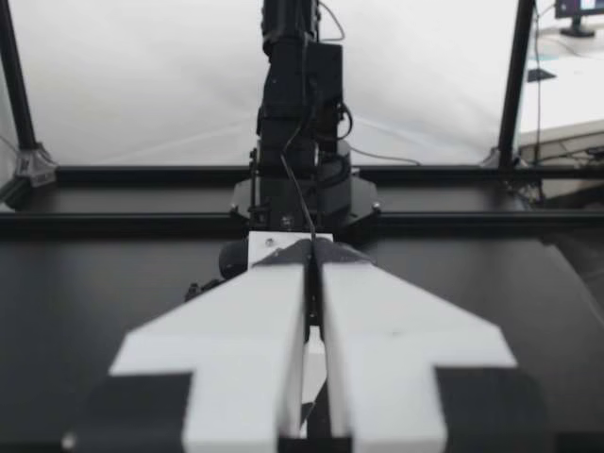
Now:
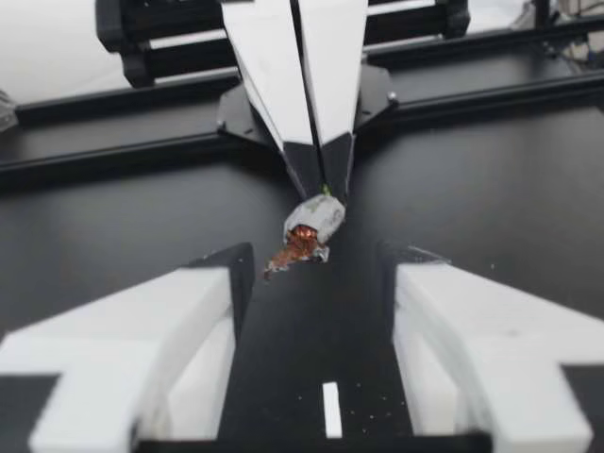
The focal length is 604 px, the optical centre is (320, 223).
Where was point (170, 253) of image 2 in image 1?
[182, 304]
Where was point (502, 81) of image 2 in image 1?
[468, 207]
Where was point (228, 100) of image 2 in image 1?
[242, 189]
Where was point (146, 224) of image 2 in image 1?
[164, 279]
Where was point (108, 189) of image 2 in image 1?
[132, 246]
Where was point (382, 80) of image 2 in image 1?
[370, 192]
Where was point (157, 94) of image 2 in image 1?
[179, 175]
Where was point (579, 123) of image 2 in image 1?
[524, 248]
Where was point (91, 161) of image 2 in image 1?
[119, 222]
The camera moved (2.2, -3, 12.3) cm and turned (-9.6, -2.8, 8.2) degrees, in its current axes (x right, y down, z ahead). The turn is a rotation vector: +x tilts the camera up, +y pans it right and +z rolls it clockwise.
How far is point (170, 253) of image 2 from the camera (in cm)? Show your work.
In image 1: (182, 304)
Lens distortion: small
With the camera's turn undone = (182, 304) rotated by (9.6, 2.8, -8.2) degrees = (220, 219)
Parallax in x = 220 - 170 = 50 px
Pixels from centre = 220 - 320 = -100 px
Depth = (focal length × move right - pixels from centre × move ahead) / parallax = (604 × 2.2 - (-100) × 12.3) / 50 = (1328.8 - (-1230)) / 50 = 2558.8 / 50 = 51.2 cm
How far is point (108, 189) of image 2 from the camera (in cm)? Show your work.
In image 1: (132, 246)
Lens distortion: small
With the camera's turn undone = (132, 246) rotated by (9.6, 2.8, -8.2) degrees = (161, 169)
Parallax in x = 161 - 108 = 53 px
Pixels from centre = 161 - 320 = -159 px
Depth = (focal length × move right - pixels from centre × move ahead) / parallax = (604 × 2.2 - (-159) × 12.3) / 53 = (1328.8 - (-1955.7)) / 53 = 3284.5 / 53 = 62.0 cm
